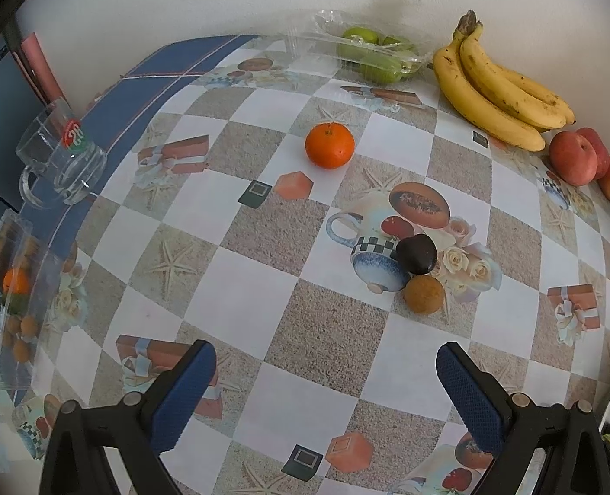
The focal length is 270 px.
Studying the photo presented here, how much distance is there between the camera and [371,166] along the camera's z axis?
21.6 centimetres

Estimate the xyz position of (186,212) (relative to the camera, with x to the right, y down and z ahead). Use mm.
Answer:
(-101, -30, 209)

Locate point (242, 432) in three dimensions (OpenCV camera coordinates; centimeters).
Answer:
(-4.4, 12.0, 14.0)

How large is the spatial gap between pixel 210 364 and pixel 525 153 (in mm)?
369

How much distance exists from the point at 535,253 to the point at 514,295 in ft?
0.180

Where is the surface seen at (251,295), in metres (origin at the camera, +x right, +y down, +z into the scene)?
(-0.037, 0.033, 0.178)

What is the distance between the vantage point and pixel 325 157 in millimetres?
197

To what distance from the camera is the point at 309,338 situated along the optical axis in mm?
165

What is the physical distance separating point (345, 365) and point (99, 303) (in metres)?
0.213

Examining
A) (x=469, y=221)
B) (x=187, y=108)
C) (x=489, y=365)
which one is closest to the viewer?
(x=489, y=365)

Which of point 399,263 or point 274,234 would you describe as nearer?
point 399,263

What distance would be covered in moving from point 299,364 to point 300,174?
148mm

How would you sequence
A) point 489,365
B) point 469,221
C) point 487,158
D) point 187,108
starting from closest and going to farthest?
point 489,365 < point 469,221 < point 487,158 < point 187,108

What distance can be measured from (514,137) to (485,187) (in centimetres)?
9.6

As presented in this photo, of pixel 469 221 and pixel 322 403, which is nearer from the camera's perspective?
pixel 322 403

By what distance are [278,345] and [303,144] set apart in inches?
6.71

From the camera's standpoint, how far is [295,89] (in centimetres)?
26.3

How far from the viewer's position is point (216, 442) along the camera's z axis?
137mm

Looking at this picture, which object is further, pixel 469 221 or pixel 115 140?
pixel 115 140

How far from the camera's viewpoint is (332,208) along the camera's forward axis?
0.203 m

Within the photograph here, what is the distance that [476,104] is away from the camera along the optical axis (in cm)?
21.8

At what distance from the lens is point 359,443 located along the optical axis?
0.437 feet

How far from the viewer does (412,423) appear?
0.446 feet
